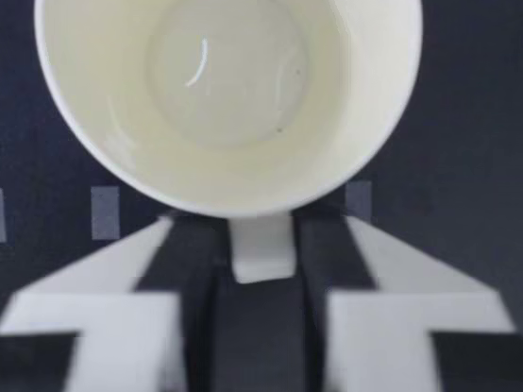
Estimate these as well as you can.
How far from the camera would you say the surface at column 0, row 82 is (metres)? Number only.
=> 0.202
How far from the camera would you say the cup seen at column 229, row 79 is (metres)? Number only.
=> 0.209
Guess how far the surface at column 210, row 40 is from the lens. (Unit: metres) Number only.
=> 0.207
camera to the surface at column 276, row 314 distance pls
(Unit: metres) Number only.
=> 0.220
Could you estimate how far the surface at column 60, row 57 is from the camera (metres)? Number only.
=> 0.129
